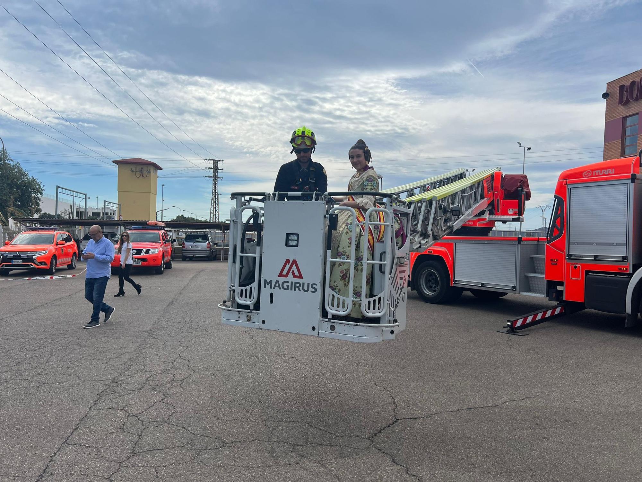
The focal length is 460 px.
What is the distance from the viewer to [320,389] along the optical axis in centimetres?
497

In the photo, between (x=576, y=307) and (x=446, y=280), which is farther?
(x=446, y=280)

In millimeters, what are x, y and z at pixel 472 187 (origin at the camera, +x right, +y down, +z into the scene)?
(3345, -1174, 10195)

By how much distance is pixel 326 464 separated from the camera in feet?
11.0

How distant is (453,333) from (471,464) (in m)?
4.76

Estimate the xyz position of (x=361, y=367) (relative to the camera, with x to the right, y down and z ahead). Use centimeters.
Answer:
(51, 159, 582)

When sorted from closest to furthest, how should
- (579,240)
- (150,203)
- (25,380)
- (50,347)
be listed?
1. (25,380)
2. (50,347)
3. (579,240)
4. (150,203)

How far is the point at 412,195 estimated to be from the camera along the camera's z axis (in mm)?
10219

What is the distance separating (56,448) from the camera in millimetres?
3510

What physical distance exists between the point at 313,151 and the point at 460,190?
568cm

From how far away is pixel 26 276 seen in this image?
1686 cm

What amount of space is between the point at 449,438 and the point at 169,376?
10.3 ft

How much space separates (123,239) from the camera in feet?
40.0

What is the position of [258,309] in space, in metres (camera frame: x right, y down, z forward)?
(-0.59, 0.65, 4.39)

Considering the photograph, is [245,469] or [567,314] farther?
[567,314]

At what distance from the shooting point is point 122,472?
318 centimetres

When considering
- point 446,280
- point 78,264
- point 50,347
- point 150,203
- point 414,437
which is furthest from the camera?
point 150,203

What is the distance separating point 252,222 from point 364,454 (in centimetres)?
225

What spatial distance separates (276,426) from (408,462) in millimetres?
1189

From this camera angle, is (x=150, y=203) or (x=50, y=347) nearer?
(x=50, y=347)

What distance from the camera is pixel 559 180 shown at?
8719 mm

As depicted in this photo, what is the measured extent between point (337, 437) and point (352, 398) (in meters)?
0.93

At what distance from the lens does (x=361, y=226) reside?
4.00 meters
